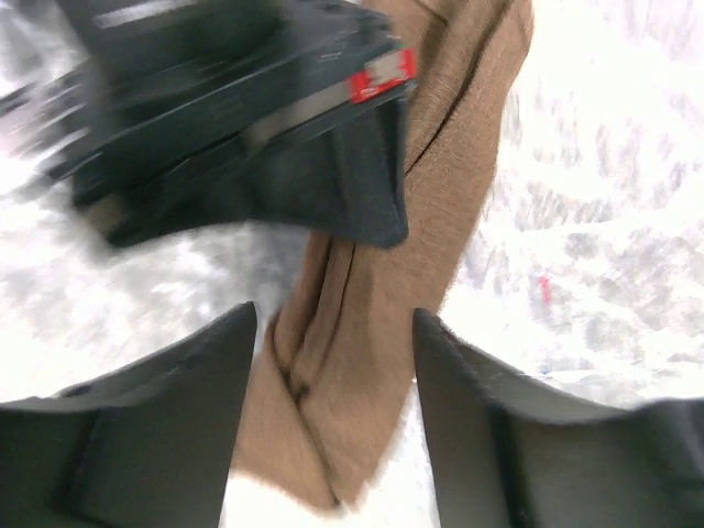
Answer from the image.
Between the spot at (627, 134) and the spot at (119, 162), the object deeper in the scene is the spot at (627, 134).
From the lens, the spot at (360, 424) is about 8.7 in away.
Along the camera's viewing axis, the spot at (179, 193) is 4.4 in out.
The nearer to the camera, of the spot at (476, 493) and the spot at (282, 161), is the spot at (476, 493).
The spot at (627, 134) and the spot at (282, 161) sit about 7.9 in from each other.
